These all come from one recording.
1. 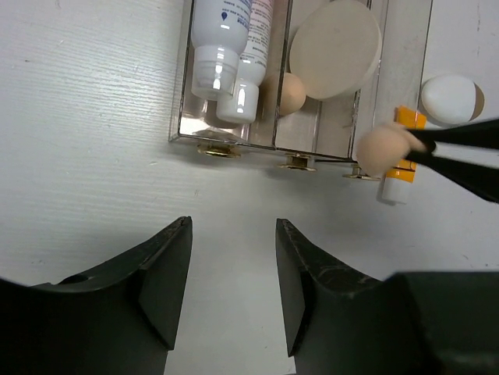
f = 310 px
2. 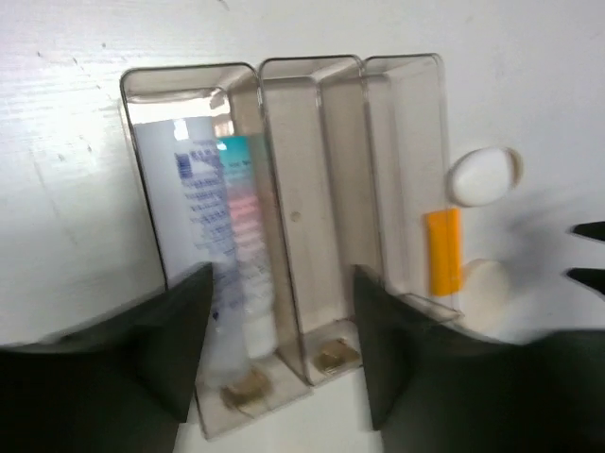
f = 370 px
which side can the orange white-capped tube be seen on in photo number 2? Right.
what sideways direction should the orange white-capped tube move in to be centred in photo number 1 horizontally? Left.
